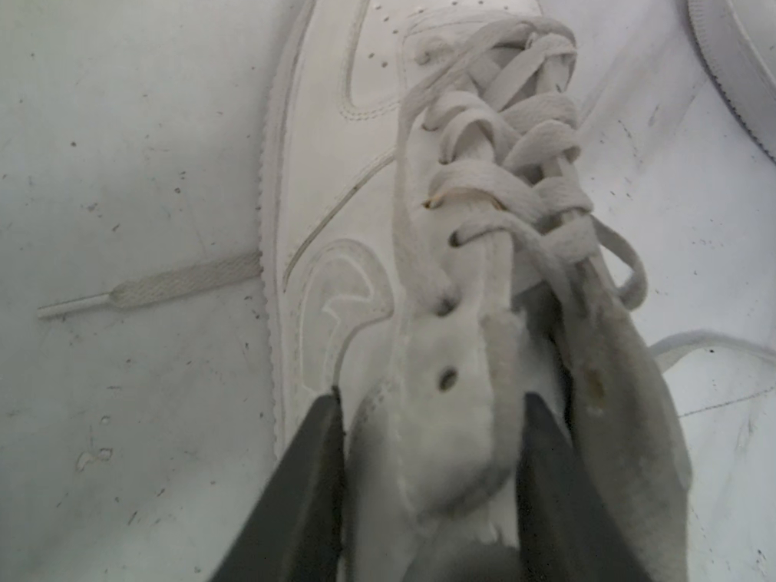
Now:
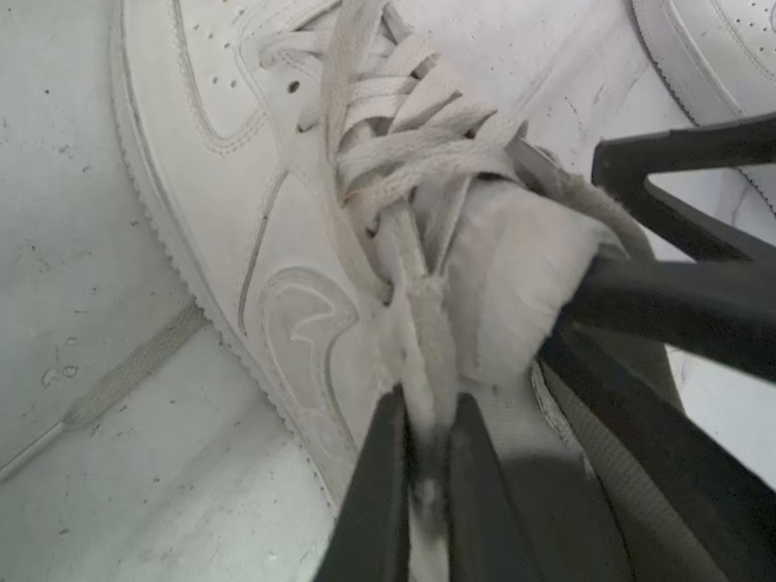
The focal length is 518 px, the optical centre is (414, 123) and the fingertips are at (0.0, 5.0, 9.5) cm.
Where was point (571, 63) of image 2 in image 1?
[624, 81]
